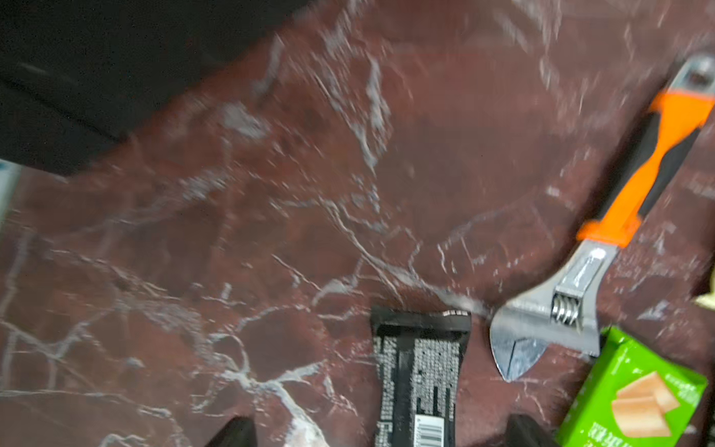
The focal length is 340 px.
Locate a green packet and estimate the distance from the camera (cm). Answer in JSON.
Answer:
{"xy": [628, 424], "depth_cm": 15.9}

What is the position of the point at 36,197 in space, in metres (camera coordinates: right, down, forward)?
(-0.204, -0.015, 0.234)

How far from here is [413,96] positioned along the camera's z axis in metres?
0.213

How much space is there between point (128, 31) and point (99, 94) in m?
0.041

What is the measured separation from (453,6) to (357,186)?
125 millimetres

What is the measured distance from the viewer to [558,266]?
18.7 centimetres

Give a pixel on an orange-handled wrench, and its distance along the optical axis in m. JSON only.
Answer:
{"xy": [633, 197], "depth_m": 0.174}

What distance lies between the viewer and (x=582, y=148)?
7.69 inches

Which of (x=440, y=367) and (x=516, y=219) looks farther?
(x=516, y=219)

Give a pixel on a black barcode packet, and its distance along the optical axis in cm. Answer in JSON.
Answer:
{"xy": [411, 409], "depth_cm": 17.0}

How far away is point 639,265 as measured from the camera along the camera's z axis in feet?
0.596

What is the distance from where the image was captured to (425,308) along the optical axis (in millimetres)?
193

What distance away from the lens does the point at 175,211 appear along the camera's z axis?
0.221 m

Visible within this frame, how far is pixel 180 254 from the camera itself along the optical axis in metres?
0.216

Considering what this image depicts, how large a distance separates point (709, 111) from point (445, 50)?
15.8 cm

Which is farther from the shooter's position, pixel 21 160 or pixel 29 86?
pixel 21 160

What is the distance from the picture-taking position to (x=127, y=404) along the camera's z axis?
0.206 metres

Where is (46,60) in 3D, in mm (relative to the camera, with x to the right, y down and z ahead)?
(-136, -67, 163)

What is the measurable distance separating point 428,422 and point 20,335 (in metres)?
0.249
